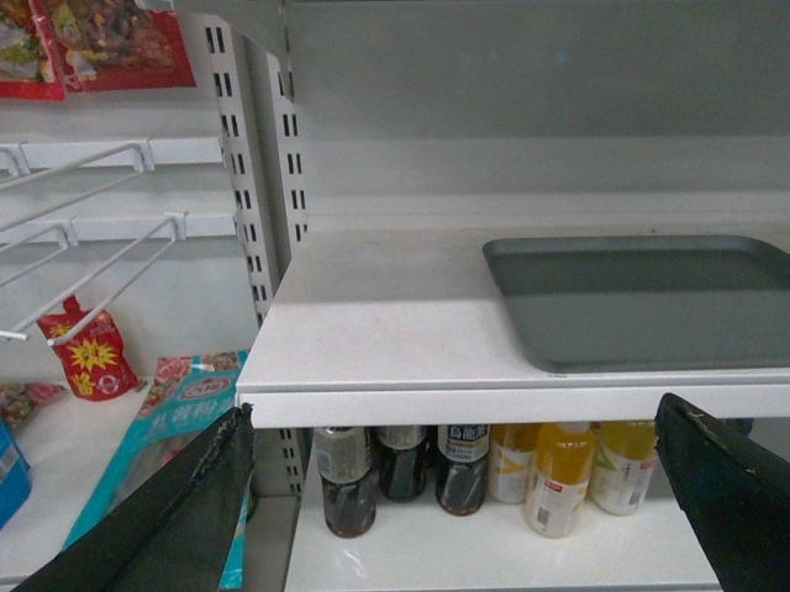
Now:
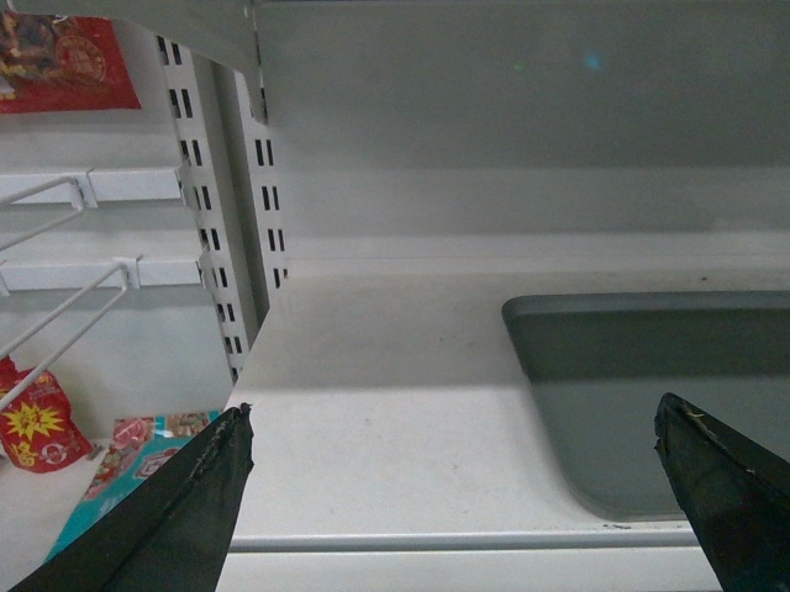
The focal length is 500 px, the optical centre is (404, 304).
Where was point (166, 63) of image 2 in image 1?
[212, 51]
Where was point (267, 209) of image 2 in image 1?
[291, 173]
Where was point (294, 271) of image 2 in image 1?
[313, 227]
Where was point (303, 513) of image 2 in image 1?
[331, 371]
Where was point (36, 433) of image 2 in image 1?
[94, 366]
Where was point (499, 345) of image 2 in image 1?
[480, 275]
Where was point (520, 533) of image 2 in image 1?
[488, 380]
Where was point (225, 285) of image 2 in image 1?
[254, 239]
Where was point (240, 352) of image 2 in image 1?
[265, 299]
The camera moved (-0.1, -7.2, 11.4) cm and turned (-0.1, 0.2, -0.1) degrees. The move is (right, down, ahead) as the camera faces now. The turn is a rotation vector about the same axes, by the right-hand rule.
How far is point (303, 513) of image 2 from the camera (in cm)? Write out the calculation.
Same point in image 1: (331, 371)
Lens distortion: small
Without the rotation = (331, 371) rotated by (0.1, -0.2, 0.1) degrees = (329, 370)
Shift in y = 370 − 513 = -143 px
Pixels from centre = 370 − 304 = 66 px
Depth = (focal length × move down − pixels from centre × move ahead) ÷ shift = (500 × (-7.2) − 66 × 11.4) ÷ (-143) = (-3600 − 752.4) ÷ (-143) = -4352.4 ÷ (-143) = 30.4 cm
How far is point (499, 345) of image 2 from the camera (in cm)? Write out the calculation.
Same point in image 1: (480, 275)
Lens distortion: small
Without the rotation = (480, 275) rotated by (0.1, -0.2, 0.1) degrees = (478, 274)
Shift in y = 274 − 345 = -71 px
Pixels from centre = 274 − 304 = -30 px
Depth = (focal length × move down − pixels from centre × move ahead) ÷ shift = (500 × (-7.2) − (-30) × 11.4) ÷ (-71) = (-3600 − (-342)) ÷ (-71) = -3258 ÷ (-71) = 45.9 cm
